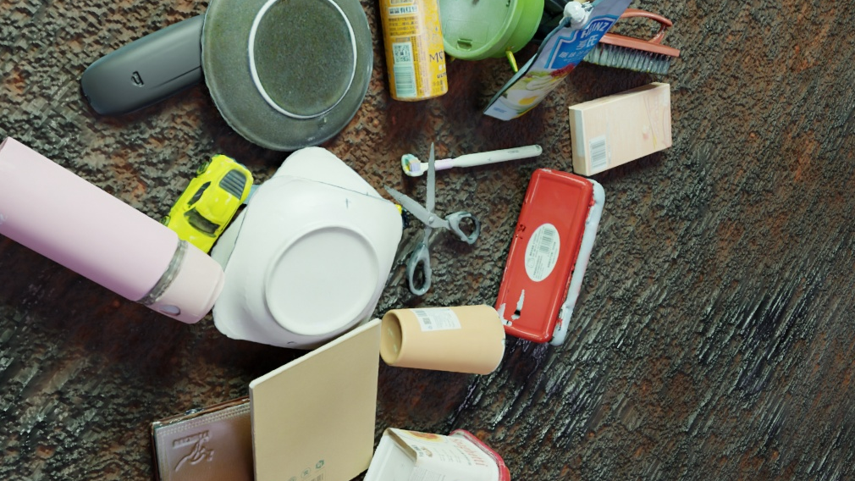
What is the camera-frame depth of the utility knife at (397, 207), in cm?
75.6
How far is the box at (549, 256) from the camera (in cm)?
93.0
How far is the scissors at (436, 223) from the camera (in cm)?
81.6
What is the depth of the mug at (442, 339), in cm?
84.3
